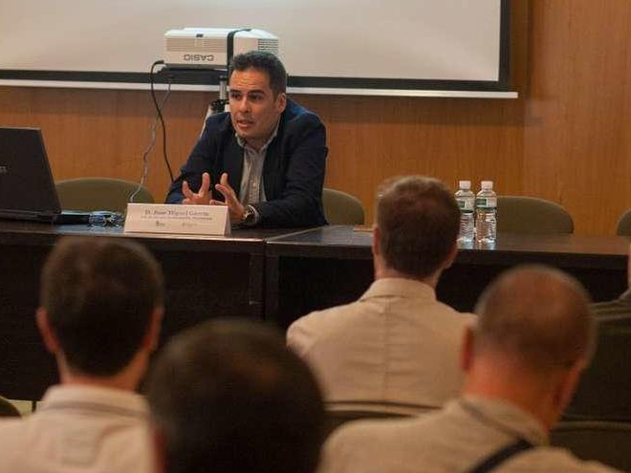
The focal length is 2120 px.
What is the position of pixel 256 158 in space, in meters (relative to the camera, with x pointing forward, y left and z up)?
(7.48, 0.21, 0.28)

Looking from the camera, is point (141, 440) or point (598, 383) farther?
point (598, 383)

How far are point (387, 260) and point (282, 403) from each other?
2506mm

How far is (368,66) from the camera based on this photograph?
10.3m

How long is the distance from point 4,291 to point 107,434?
405cm

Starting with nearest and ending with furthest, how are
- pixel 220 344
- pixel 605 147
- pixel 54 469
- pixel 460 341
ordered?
pixel 220 344 → pixel 54 469 → pixel 460 341 → pixel 605 147

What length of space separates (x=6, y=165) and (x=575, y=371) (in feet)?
13.7

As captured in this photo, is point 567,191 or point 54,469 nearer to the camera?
point 54,469

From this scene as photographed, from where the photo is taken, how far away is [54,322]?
2572 millimetres

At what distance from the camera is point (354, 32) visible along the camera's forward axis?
1033 centimetres

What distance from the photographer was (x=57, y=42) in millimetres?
10772

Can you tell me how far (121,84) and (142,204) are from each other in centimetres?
458

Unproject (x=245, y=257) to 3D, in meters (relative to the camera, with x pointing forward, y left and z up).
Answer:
(6.06, 0.20, -0.06)

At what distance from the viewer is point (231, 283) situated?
20.0ft

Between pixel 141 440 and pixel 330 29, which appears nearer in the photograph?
pixel 141 440

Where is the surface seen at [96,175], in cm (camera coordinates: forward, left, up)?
(1111, 115, 32)

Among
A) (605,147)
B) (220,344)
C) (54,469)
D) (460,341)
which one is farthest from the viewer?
(605,147)

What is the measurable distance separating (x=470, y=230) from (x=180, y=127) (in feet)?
14.0

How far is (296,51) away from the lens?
10402 millimetres

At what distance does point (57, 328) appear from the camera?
8.38 ft

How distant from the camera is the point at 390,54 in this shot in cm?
1028

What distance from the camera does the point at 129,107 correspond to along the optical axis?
36.0 feet

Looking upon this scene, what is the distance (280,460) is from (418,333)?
215 cm
